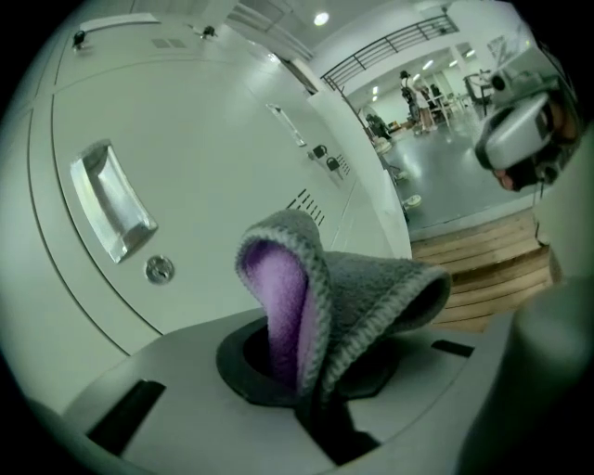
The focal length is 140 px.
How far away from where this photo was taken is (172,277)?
0.261 ft

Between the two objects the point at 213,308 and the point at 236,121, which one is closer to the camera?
the point at 213,308

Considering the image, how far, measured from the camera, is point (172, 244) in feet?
0.277

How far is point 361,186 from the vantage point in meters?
0.464

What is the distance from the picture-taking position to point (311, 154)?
0.255 meters

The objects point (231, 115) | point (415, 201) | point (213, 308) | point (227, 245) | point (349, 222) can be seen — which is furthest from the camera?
point (415, 201)

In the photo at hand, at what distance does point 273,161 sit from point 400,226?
0.769 metres

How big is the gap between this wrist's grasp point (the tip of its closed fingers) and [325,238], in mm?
129

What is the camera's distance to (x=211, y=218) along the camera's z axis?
0.111m

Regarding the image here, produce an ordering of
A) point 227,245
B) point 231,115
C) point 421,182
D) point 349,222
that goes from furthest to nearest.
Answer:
point 421,182
point 349,222
point 231,115
point 227,245

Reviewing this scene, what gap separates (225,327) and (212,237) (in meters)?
0.080

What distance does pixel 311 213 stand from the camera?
21.4 centimetres

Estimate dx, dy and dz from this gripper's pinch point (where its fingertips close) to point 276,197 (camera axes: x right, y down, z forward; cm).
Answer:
(-3.7, -10.2, 6.1)

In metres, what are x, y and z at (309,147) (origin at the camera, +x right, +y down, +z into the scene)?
(0.021, -0.185, 0.266)

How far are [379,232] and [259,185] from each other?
482 millimetres

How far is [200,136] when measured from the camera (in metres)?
0.111

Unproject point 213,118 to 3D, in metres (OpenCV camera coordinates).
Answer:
(-0.105, -0.144, 0.125)

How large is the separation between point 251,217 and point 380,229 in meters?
0.519

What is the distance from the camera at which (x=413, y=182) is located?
1329 millimetres

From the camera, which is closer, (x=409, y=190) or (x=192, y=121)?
(x=192, y=121)

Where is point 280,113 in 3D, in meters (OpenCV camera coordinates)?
(-0.038, -0.245, 0.227)

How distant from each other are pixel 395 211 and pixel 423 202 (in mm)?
905

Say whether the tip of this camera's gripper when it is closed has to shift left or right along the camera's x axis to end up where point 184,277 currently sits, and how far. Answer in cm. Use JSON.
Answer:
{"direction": "left", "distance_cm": 9.5}

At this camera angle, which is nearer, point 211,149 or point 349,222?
point 211,149

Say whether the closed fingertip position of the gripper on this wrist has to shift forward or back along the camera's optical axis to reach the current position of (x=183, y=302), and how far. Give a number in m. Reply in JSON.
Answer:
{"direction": "back", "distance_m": 0.029}

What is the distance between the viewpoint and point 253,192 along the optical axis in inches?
5.85

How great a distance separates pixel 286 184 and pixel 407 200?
51.60 inches
